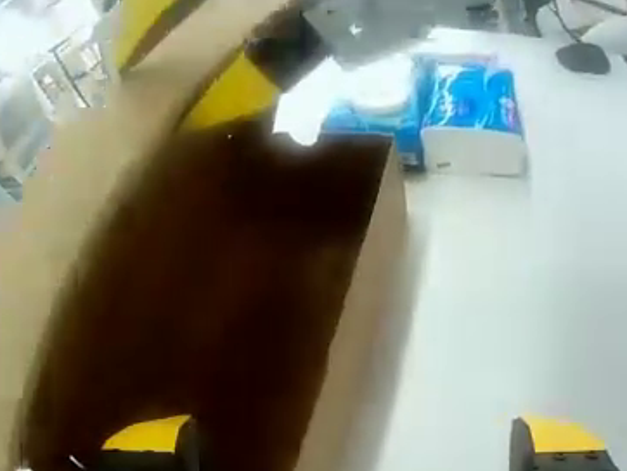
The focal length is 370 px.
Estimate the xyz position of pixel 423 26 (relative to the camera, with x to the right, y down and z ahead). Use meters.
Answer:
(0.030, -0.062, 0.091)

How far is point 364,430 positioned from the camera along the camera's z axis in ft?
0.664

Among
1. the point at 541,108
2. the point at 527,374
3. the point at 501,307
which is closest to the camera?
the point at 527,374

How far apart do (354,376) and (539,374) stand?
0.397ft

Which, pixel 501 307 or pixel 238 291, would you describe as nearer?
pixel 501 307

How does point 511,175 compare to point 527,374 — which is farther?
point 511,175

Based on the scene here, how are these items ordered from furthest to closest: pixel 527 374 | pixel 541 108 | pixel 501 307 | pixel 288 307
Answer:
pixel 541 108
pixel 288 307
pixel 501 307
pixel 527 374

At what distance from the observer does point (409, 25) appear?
3.56 inches

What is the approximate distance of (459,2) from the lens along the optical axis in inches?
3.24

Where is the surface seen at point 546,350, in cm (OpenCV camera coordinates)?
(15.2, 7.3, 19.7)

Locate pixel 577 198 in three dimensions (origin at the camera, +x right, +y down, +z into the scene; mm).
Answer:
(225, -37, 257)

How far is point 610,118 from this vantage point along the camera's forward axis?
302mm

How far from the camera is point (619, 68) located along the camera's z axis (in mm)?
357

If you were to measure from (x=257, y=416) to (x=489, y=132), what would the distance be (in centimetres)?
27.3

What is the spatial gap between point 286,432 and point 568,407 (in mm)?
184

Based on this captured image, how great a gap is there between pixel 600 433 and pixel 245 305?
0.887ft

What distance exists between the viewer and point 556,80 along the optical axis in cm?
36.0

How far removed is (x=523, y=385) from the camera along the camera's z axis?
0.620 ft

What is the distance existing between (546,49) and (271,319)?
524 millimetres

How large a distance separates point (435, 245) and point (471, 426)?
0.137 meters

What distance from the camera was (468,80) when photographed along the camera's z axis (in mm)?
296

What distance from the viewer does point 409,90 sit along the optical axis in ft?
0.961

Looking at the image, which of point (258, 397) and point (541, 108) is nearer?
point (258, 397)
